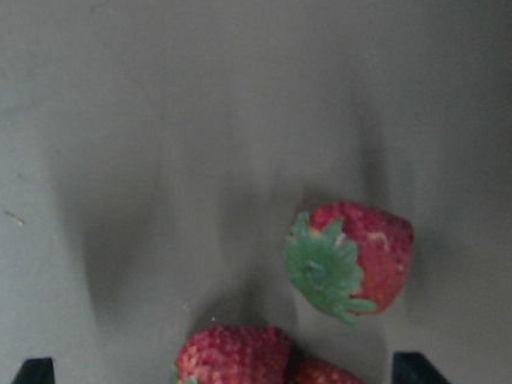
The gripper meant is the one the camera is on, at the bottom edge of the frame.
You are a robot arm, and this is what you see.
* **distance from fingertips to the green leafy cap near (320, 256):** 4.7 cm
